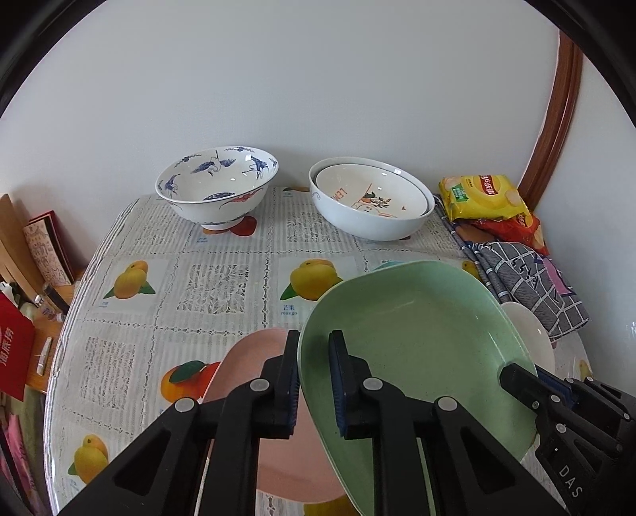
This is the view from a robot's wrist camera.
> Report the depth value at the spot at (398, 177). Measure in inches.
Looks like 15.6 in.
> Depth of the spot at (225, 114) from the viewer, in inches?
It's 13.0 in away.
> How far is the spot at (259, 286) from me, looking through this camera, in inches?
Close to 10.9 in.
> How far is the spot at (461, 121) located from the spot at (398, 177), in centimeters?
Around 21.7 cm.
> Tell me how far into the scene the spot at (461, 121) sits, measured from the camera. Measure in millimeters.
The camera is 366 mm from the spot at (461, 121).
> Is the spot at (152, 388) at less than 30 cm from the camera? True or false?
True.
